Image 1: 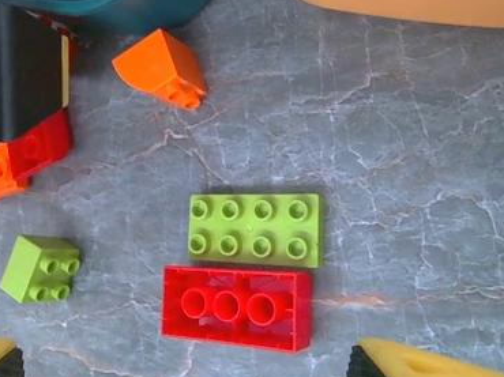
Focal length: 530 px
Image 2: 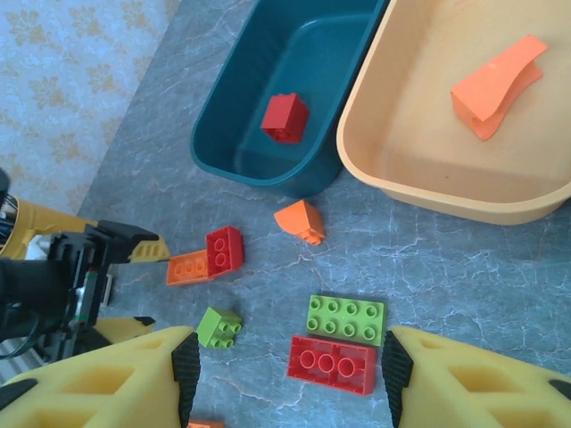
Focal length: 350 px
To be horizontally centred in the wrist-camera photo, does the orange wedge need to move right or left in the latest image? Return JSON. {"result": "left"}
